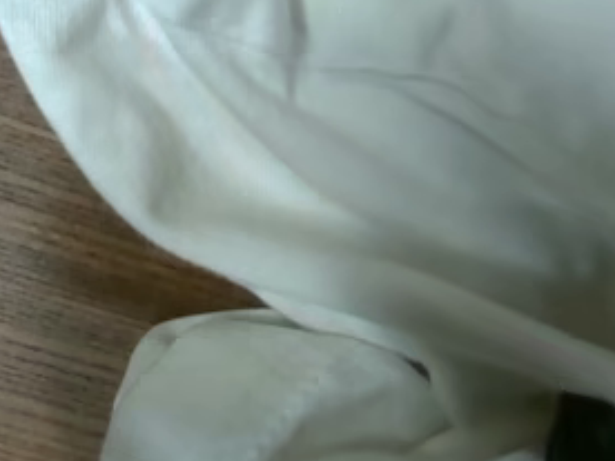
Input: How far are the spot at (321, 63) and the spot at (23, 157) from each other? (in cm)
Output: About 5.0 centimetres
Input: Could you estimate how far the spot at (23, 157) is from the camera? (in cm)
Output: About 11.2 centimetres
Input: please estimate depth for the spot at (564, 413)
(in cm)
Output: About 9.7 centimetres
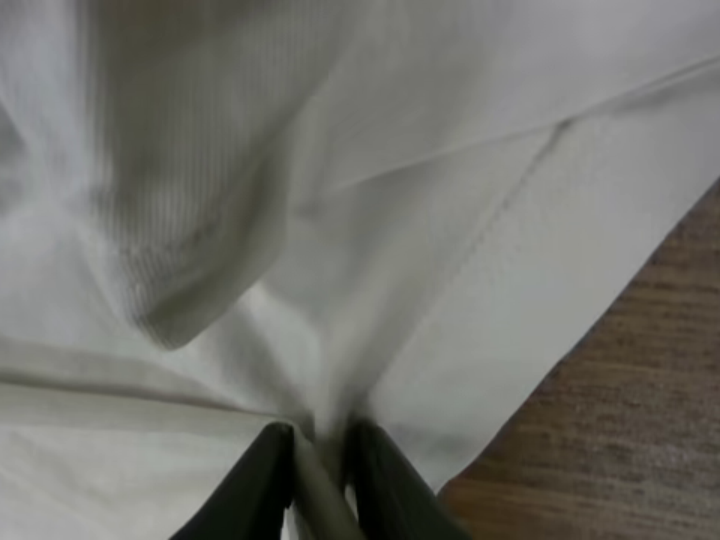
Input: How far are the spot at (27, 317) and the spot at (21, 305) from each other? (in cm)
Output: About 0.3 centimetres
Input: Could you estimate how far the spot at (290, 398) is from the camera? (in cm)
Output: About 9.6 centimetres
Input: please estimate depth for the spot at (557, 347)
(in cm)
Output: About 8.9 centimetres
